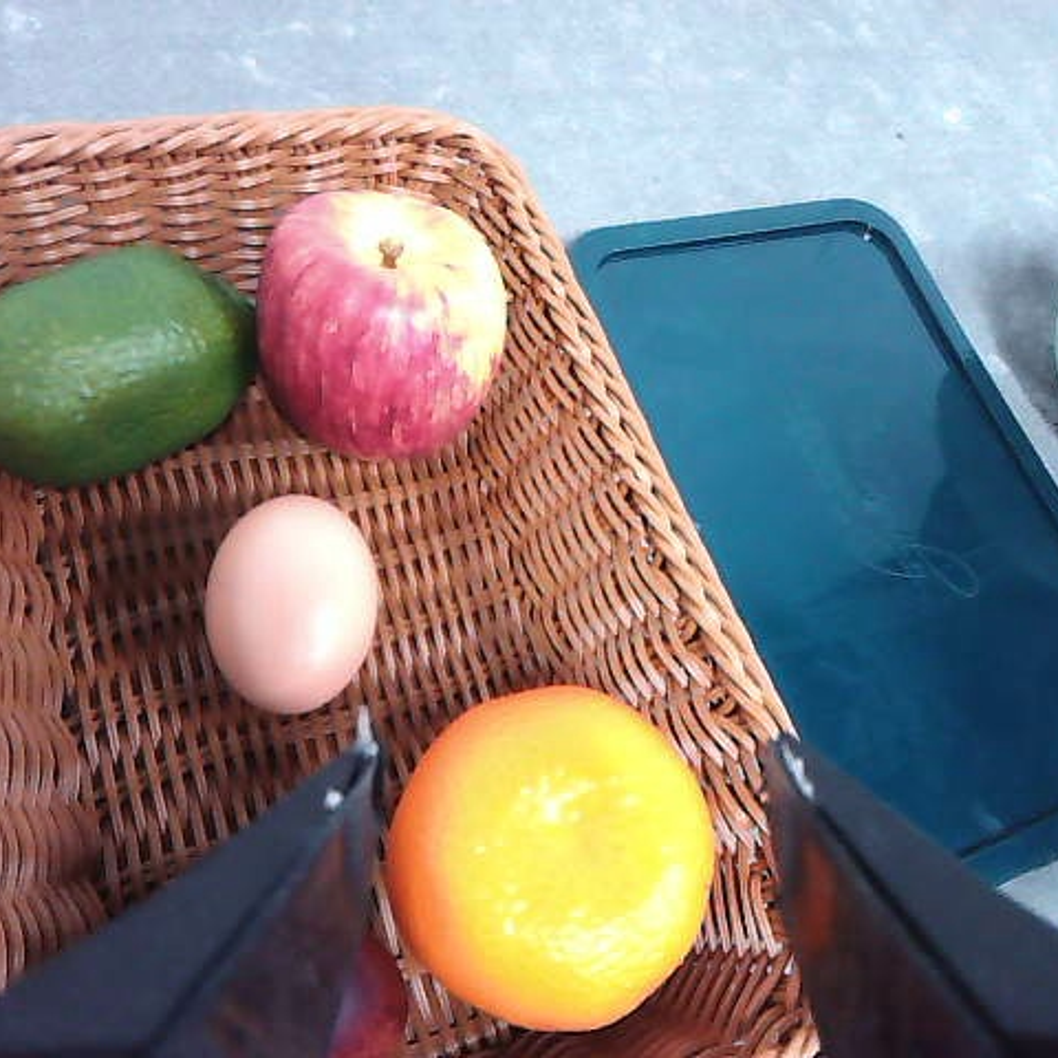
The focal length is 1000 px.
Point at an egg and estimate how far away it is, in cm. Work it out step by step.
Position in the image: (294, 578)
Opposite edges: (292, 497), (292, 713)
Size in pixels = 713 - 497 = 216 px
True size ~ 5.7 cm
Depth = focal length * true size / size in pixels = 1000 * 5.7 / 216 = 26.4 cm
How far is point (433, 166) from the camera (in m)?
0.327
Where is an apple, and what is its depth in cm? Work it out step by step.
Position in the image: (382, 296)
Opposite edges: (382, 192), (382, 457)
Size in pixels = 457 - 192 = 265 px
True size ~ 7.6 cm
Depth = focal length * true size / size in pixels = 1000 * 7.6 / 265 = 28.7 cm
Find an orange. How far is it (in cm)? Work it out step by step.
Position in the image: (547, 876)
Opposite edges: (478, 1006), (627, 709)
Size in pixels = sqrt((627 - 478)**2 + (1006 - 709)**2) = 332 px
True size ~ 7.4 cm
Depth = focal length * true size / size in pixels = 1000 * 7.4 / 332 = 22.3 cm
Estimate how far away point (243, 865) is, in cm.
9.4
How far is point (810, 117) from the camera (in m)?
0.480
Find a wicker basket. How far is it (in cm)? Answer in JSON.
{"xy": [58, 748], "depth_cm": 25.1}
